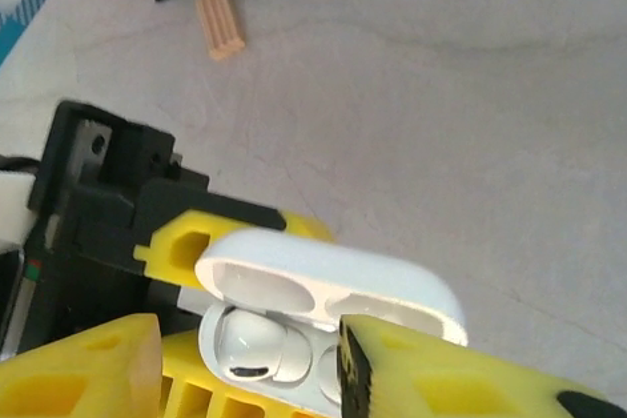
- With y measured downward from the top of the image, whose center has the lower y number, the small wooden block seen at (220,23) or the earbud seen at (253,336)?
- the small wooden block
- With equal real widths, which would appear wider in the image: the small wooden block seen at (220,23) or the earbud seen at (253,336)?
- the earbud
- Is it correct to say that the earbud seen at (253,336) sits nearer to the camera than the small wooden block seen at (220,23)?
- yes
